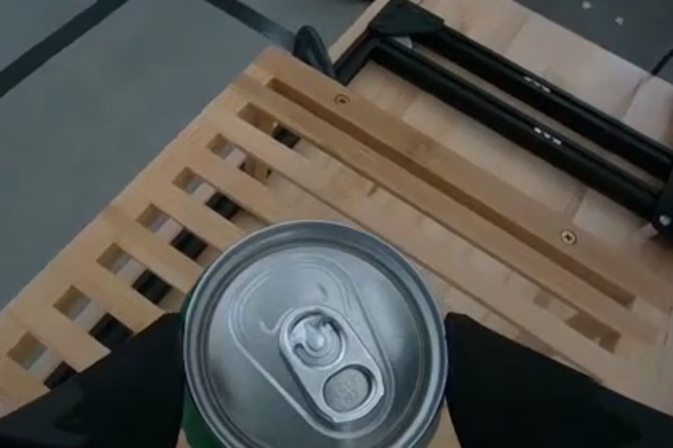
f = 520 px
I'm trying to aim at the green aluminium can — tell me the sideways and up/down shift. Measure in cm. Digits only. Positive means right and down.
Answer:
(-0.3, -0.5)
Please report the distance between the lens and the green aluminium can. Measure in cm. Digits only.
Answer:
10.4
